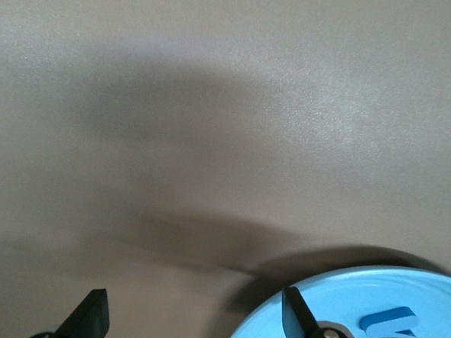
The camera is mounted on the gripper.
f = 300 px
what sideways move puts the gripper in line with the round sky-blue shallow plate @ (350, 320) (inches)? It's 3.8 in right.
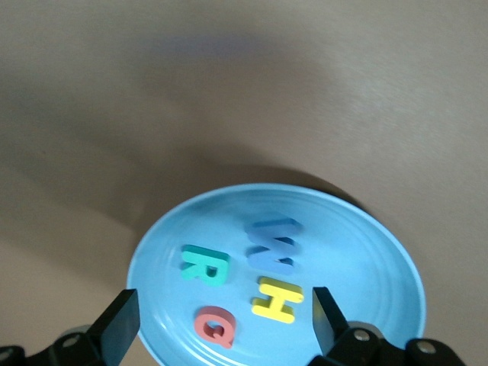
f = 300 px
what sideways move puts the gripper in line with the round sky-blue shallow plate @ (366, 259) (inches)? It's 3.5 in right.
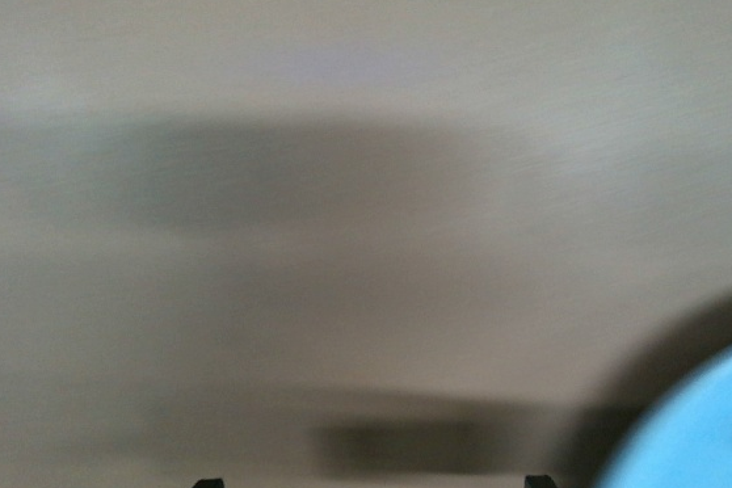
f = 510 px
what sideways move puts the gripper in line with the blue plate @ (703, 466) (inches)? It's 4.4 in right.
